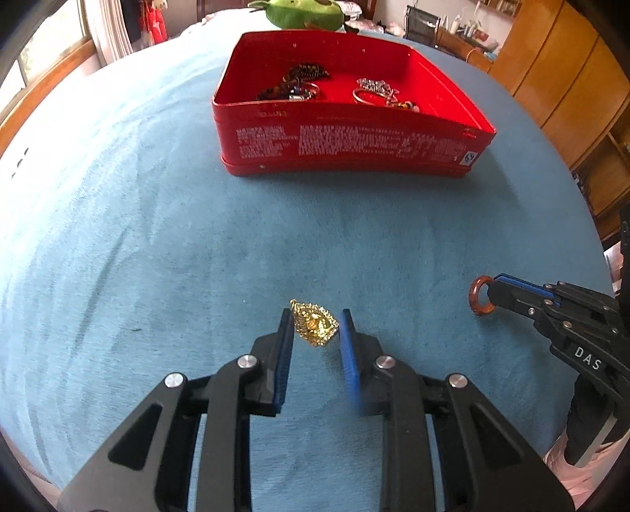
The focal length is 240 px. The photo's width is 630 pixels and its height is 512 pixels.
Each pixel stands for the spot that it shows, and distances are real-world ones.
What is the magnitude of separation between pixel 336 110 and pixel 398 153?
0.072 metres

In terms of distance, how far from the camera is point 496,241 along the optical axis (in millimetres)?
194

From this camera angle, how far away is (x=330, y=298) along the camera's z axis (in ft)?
0.510

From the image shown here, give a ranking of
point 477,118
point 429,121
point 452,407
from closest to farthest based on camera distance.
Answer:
1. point 452,407
2. point 429,121
3. point 477,118

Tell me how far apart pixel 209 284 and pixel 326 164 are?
0.425 feet

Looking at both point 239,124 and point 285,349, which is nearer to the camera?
point 285,349

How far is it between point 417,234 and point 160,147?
0.257 metres

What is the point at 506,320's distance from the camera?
6.44 inches

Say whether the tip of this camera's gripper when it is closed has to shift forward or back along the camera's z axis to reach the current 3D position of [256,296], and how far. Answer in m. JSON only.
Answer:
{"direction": "forward", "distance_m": 0.020}

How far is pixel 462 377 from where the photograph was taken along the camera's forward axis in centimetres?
6.5

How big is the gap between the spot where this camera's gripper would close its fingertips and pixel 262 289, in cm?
4.3

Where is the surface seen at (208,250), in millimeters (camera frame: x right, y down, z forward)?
(-75, -6, 157)

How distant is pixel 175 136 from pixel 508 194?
0.394 meters

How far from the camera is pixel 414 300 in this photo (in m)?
0.161

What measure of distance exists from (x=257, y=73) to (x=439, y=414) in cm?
39.2

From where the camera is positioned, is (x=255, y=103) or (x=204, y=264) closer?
(x=255, y=103)

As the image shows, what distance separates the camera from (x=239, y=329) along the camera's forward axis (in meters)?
0.141

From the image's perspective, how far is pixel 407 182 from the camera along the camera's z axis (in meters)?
0.203

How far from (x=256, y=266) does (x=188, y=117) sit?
0.658 ft

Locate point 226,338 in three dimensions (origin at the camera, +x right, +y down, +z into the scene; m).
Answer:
(-0.056, 0.050, 0.138)

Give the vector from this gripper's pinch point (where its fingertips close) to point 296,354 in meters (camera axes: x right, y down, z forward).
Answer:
(-0.012, 0.024, 0.009)

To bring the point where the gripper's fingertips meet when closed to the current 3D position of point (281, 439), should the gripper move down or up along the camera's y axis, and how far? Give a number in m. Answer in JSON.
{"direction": "down", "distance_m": 0.076}

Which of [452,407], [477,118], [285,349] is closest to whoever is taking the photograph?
[452,407]

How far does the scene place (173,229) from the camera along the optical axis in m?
0.159

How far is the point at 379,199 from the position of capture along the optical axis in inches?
7.49

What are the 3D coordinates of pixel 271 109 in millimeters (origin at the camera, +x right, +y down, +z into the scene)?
(-29, -96, 133)

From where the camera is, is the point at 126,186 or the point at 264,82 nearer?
the point at 126,186
